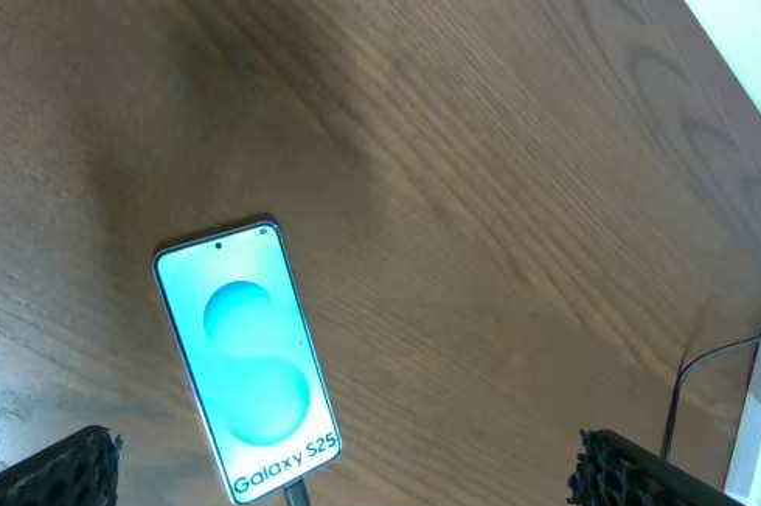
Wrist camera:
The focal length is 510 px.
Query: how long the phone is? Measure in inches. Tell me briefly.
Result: Best guess, 5.7 inches.
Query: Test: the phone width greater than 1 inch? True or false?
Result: True
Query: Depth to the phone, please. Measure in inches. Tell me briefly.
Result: Around 10.5 inches.
